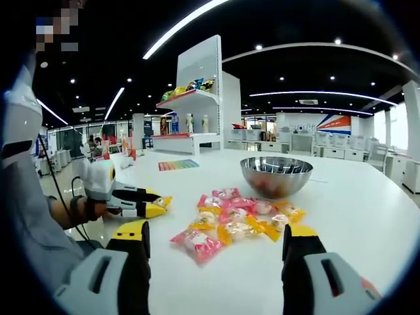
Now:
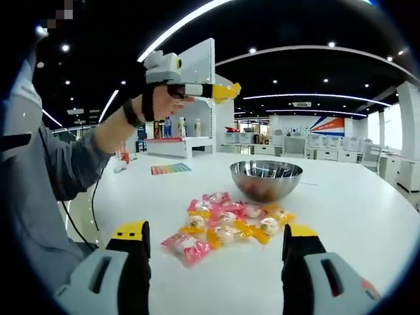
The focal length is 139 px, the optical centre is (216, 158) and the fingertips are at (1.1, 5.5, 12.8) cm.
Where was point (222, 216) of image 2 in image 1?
[233, 213]
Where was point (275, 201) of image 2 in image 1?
[285, 197]
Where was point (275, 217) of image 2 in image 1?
[285, 214]
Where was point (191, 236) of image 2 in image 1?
[201, 232]
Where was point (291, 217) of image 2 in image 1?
[301, 214]
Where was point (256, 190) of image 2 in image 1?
[266, 186]
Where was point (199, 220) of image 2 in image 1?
[210, 216]
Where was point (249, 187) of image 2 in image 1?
[259, 183]
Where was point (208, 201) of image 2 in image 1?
[218, 197]
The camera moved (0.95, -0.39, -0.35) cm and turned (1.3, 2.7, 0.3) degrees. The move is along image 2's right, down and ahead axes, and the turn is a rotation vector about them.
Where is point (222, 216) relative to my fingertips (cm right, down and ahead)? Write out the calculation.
Match in image 1: (233, 213)
Lens distortion: small
With the camera's turn undone = (233, 213) rotated by (-1.3, -2.7, -0.3) degrees = (227, 216)
Disparity in x = 227 − 222 = 5 px, too small to triangulate
Estimated depth ≈ 25.7 cm
Right of the camera ≈ 1.3 cm
Down from the camera ≈ 11.6 cm
From the fingertips = (right, down, depth) − fingertips = (1.3, 11.6, 25.7) − (1.1, 5.5, 12.8) = (0.2, 6.1, 12.9) cm
If I closed now, would that point be between the fingertips? no
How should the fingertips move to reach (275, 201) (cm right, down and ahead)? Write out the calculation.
Match in image 1: (285, 197)
Lens distortion: too large to triangulate
Estimated depth ≈ 31.1 cm
Right of the camera ≈ 14.7 cm
Down from the camera ≈ 10.7 cm
From the fingertips = (right, down, depth) − fingertips = (14.7, 10.7, 31.1) − (1.1, 5.5, 12.8) = (13.6, 5.2, 18.3) cm
If I closed now, would that point be between the fingertips? no
